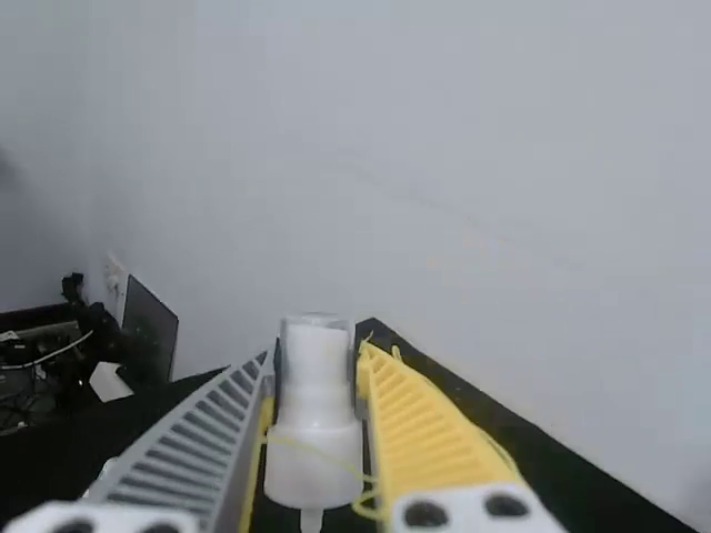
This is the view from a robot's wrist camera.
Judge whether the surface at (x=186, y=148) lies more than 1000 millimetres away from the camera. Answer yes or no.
no
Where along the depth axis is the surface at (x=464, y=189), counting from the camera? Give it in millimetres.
470 millimetres
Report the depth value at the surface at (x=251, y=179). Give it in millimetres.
695 millimetres
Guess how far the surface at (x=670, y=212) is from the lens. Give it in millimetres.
360 millimetres
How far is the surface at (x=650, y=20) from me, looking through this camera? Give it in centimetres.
35.4 centimetres
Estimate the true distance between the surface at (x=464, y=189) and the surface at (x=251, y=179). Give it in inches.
13.0 inches
